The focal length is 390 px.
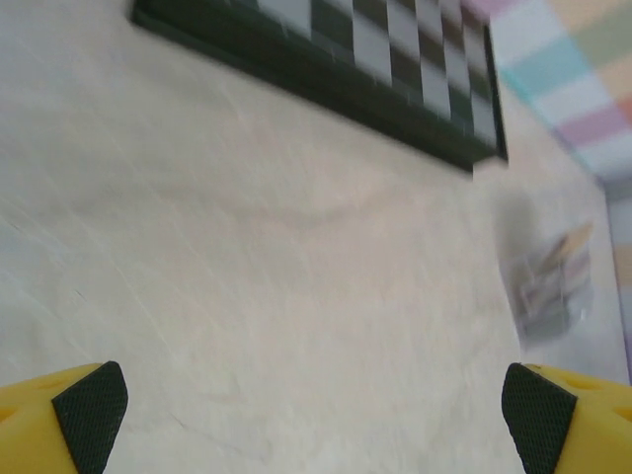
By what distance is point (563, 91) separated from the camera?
59.0 cm

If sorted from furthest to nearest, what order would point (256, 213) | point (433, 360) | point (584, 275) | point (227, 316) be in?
point (584, 275) > point (433, 360) > point (256, 213) > point (227, 316)

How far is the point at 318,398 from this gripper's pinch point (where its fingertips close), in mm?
167

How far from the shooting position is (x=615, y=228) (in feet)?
2.56

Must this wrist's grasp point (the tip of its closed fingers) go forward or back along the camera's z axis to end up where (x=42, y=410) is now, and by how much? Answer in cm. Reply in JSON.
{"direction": "back", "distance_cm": 2.6}

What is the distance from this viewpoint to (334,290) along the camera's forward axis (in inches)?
10.71

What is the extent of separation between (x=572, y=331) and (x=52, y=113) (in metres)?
0.61

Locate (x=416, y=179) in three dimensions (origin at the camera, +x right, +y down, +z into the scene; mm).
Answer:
(99, -55, 361)

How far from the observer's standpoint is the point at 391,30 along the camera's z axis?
0.31 m

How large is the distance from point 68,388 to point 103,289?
4.74 inches

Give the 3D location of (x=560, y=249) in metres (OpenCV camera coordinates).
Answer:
(0.261, 0.012, 0.401)

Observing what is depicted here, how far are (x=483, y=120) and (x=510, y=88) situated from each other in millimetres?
235

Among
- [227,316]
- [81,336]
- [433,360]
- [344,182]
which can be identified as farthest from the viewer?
[433,360]

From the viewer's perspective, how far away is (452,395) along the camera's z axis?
0.33 metres

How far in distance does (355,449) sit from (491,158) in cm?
30.5

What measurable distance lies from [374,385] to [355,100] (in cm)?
21.2

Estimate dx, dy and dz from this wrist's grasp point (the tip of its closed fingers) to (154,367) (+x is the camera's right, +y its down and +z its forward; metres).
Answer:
(-0.078, 0.029, 0.097)

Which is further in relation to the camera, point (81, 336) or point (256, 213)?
point (256, 213)

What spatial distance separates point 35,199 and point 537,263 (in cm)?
45.6

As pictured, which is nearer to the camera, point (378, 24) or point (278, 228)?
point (278, 228)

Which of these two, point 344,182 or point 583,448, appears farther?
point 344,182

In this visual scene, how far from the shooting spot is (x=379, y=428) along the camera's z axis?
0.897 feet

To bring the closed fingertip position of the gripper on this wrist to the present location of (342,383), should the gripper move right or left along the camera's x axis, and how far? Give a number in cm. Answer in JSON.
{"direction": "right", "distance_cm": 2.1}

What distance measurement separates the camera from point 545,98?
605 mm

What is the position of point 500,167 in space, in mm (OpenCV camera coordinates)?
(236, -88, 480)

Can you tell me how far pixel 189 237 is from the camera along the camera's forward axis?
215 millimetres

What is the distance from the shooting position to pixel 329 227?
0.28 metres
